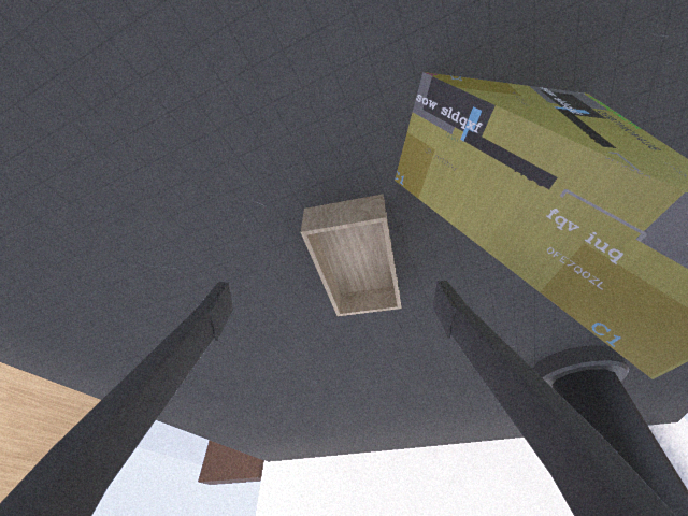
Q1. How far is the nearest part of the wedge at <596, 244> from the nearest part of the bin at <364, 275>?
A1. 1.2 centimetres

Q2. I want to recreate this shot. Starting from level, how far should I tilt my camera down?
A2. 44 degrees

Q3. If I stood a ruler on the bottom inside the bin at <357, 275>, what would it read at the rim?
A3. 2.1 centimetres

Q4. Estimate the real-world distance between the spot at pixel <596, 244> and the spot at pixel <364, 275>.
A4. 15.6 centimetres

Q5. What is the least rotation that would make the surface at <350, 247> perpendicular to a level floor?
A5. 90 degrees

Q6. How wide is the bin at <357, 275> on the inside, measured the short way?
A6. 4.6 centimetres

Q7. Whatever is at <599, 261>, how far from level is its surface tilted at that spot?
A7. 55 degrees

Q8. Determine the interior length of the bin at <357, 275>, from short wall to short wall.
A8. 8.8 centimetres

